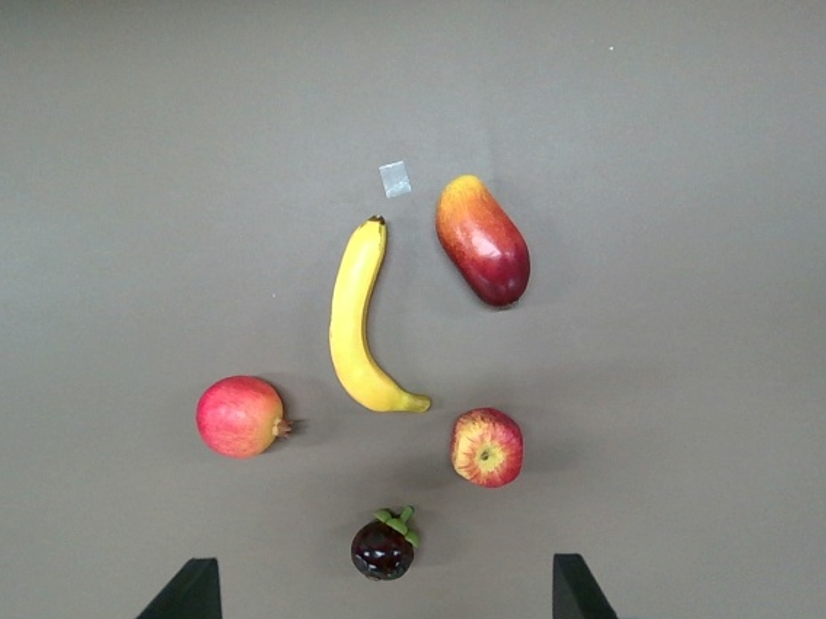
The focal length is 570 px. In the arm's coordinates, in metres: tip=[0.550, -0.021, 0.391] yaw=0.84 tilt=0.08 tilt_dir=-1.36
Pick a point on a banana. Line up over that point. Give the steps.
Banana: pixel (370, 386)
Where the gripper would land: (435, 356)
Offset right in the image: about -0.059 m
Offset up in the image: about -0.022 m
Image right, in the arm's axes = (cos(yaw), sin(yaw)) = (cos(0.84), sin(0.84)) = (0.667, 0.745)
Image up, in the arm's axes = (-sin(yaw), cos(yaw)) = (-0.745, 0.667)
Move = offset right * image right + offset up * image up = -0.059 * (0.667, 0.745) + (-0.022) * (-0.745, 0.667) = (-0.023, -0.059) m
New position = tip + move = (0.550, -0.021) + (-0.023, -0.059) = (0.527, -0.080) m
Length of the move = sqrt((-0.023)^2 + (-0.059)^2) = 0.063 m
Lined up to begin with (within 0.02 m)? 0.063 >= 0.02, so no
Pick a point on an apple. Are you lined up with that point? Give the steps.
Apple: pixel (487, 444)
Where the gripper would land: (435, 356)
Offset right in the image: about 0.047 m
Offset up in the image: about -0.069 m
Image right, in the arm's axes = (cos(yaw), sin(yaw)) = (cos(0.84), sin(0.84)) = (0.667, 0.745)
Image up, in the arm's axes = (-sin(yaw), cos(yaw)) = (-0.745, 0.667)
Move = offset right * image right + offset up * image up = 0.047 * (0.667, 0.745) + (-0.069) * (-0.745, 0.667) = (0.083, -0.011) m
New position = tip + move = (0.550, -0.021) + (0.083, -0.011) = (0.633, -0.032) m
Length of the move = sqrt(0.083^2 + (-0.011)^2) = 0.084 m
Lined up (within 0.02 m)? 0.084 >= 0.02, so no
